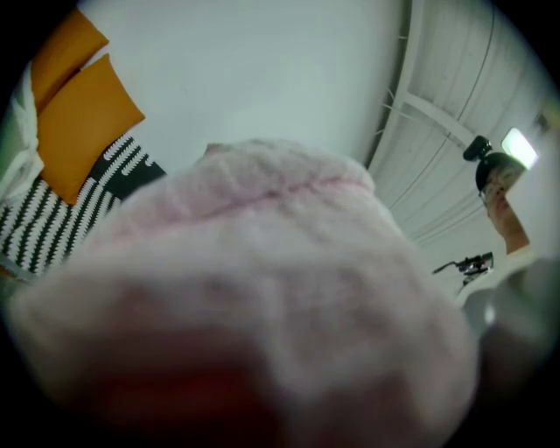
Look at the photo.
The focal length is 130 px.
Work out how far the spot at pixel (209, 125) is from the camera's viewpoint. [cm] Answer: It's about 64.1 cm away.
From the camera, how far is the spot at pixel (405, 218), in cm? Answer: About 178.5 cm from the camera.
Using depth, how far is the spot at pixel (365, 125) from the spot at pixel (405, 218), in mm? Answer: About 1629 mm, straight-line.
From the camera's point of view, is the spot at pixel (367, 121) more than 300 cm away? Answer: No.
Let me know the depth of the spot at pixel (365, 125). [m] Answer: Roughly 1.210 m from the viewpoint.
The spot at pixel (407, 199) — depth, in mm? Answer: I'd say 1598 mm.
